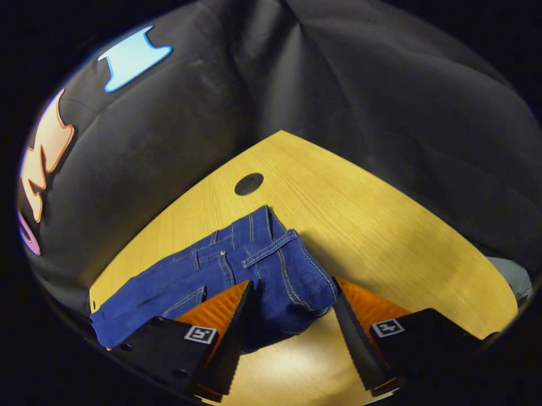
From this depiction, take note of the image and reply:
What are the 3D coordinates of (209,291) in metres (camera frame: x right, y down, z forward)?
(-0.080, 0.123, 0.192)

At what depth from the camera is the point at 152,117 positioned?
29.6 cm

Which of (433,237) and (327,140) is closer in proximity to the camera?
(433,237)

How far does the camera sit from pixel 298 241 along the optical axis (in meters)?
0.18

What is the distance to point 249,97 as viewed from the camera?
39.0 centimetres

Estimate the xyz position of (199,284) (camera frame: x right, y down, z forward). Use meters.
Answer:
(-0.098, 0.121, 0.204)

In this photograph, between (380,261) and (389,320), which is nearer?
(389,320)

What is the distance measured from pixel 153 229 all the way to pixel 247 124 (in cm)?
38.9

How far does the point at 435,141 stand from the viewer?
1.095 ft

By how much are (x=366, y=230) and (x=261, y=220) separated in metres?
0.13

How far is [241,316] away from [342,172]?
0.25 m

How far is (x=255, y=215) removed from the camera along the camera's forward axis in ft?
0.81

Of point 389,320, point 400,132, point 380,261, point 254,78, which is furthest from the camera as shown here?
point 400,132

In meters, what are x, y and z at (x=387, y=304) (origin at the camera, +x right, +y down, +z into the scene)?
(0.071, 0.072, 0.078)

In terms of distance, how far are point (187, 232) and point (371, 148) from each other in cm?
65.3

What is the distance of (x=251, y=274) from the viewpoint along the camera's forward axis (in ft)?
0.61

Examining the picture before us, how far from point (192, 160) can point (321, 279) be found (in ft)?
1.35

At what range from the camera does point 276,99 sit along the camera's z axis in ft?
1.39

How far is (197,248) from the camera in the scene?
260 mm

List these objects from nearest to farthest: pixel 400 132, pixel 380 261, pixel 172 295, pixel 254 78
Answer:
pixel 380 261 → pixel 172 295 → pixel 254 78 → pixel 400 132

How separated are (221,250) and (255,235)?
5.9 cm

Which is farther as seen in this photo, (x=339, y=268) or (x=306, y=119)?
(x=306, y=119)

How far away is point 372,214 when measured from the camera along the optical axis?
18.9 centimetres
